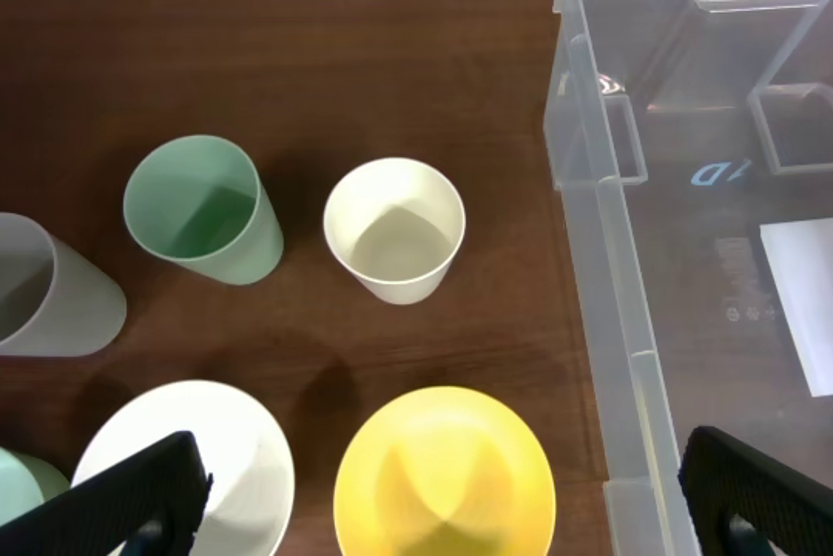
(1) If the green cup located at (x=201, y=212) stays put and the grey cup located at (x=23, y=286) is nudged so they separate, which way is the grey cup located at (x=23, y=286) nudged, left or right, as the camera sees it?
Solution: left
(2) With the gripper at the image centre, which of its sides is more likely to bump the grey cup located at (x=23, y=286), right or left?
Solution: left
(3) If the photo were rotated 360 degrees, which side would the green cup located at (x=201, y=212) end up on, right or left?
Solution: left
